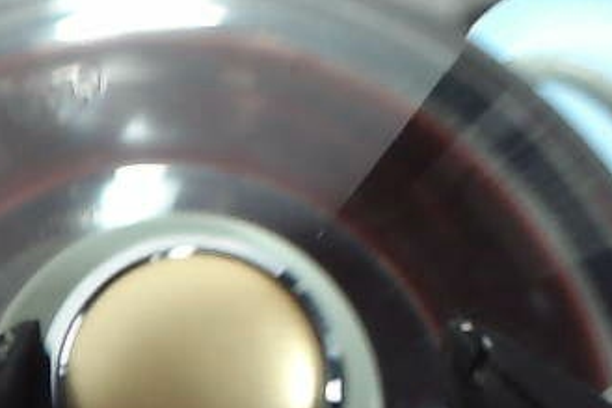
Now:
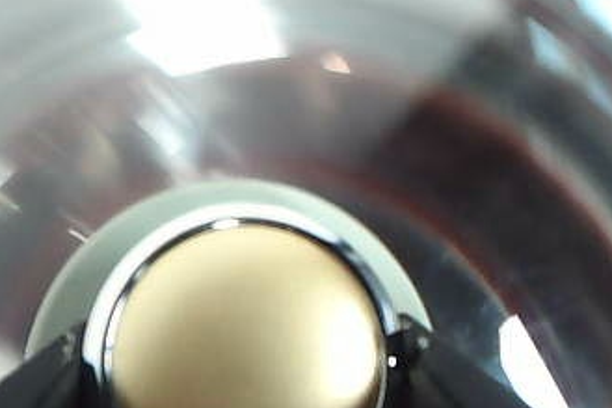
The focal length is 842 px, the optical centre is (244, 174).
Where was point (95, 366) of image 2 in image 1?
moved
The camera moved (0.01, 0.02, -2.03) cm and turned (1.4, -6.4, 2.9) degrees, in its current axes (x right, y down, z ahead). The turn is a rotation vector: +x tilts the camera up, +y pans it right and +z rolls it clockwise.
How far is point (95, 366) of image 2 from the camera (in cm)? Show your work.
In image 1: it moved, so can't triangulate
Depth by eye ~ 11.4 cm
